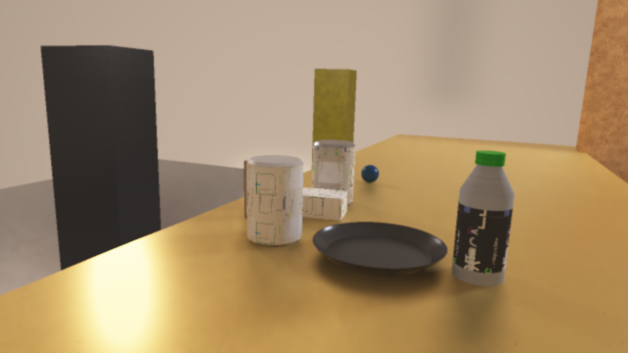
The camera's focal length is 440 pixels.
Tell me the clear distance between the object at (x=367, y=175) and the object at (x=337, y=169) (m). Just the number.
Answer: 0.15
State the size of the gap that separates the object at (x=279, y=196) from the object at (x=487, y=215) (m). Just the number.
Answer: 0.20
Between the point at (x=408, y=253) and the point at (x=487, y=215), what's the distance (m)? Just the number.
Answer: 0.13
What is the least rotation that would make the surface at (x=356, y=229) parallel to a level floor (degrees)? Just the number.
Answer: 40
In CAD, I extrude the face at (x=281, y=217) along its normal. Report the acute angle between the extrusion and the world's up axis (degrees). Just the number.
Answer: 90
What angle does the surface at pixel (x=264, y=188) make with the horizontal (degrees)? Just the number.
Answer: 90
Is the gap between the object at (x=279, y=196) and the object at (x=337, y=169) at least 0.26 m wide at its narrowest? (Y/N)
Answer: N
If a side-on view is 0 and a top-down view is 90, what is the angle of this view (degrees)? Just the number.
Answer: 12
